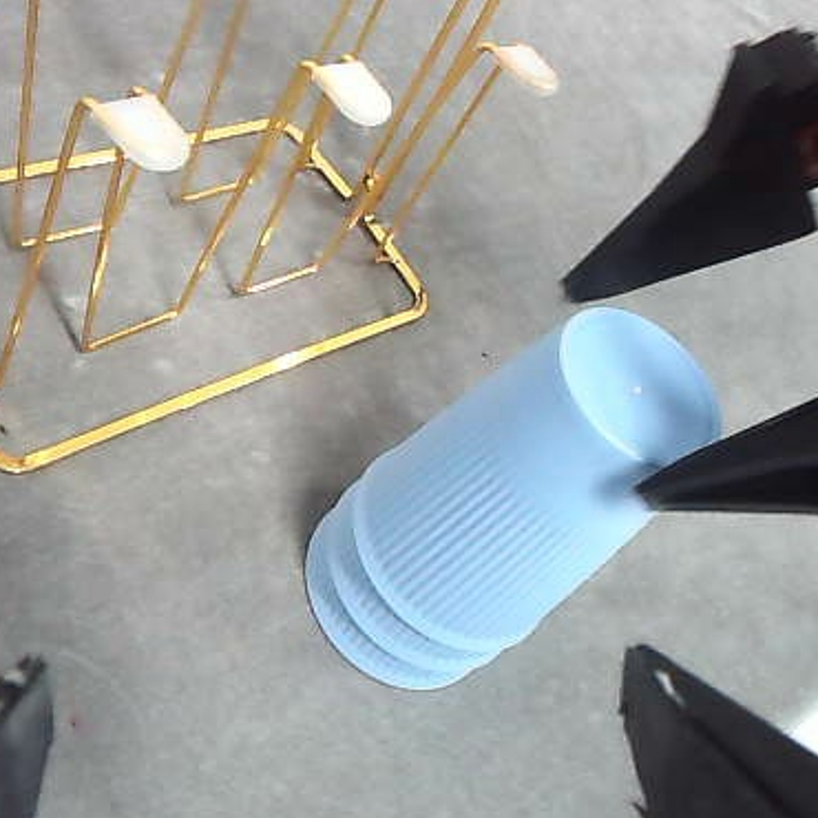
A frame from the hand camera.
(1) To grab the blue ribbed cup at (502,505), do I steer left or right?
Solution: right
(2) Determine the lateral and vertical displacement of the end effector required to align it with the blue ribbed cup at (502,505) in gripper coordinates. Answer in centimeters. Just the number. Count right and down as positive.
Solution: 4.7, 5.1
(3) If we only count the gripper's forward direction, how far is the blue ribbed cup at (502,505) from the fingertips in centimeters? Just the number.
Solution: 16.6
